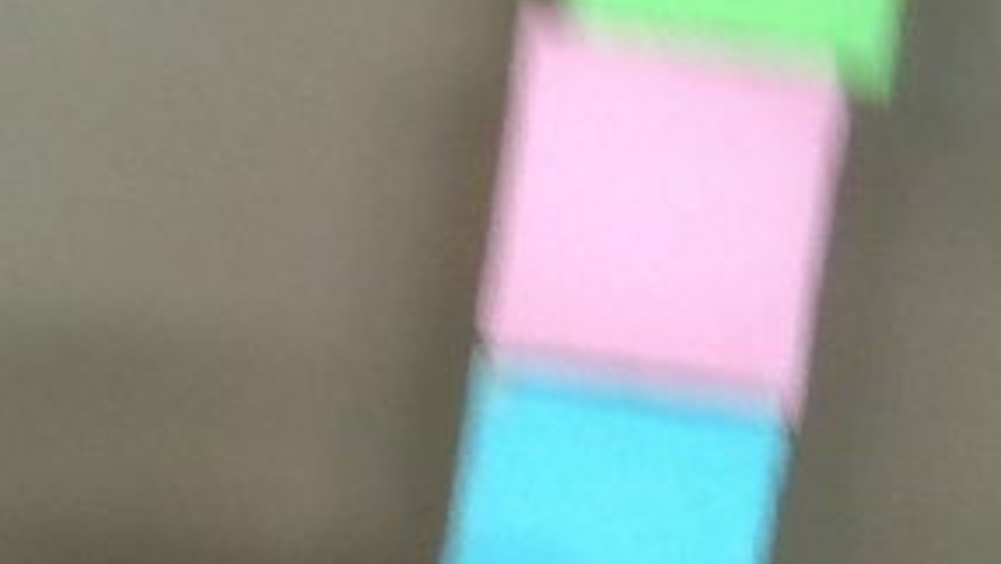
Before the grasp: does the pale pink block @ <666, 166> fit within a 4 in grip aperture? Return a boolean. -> true
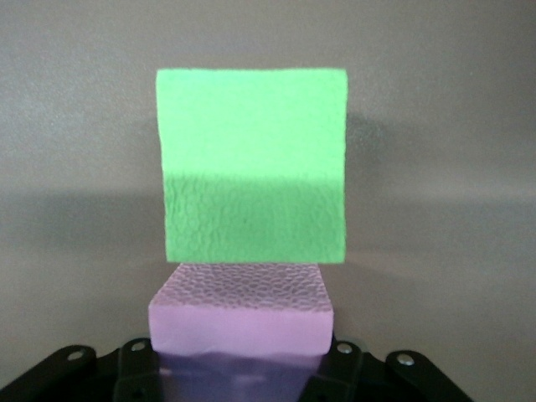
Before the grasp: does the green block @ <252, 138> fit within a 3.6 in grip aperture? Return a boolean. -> true
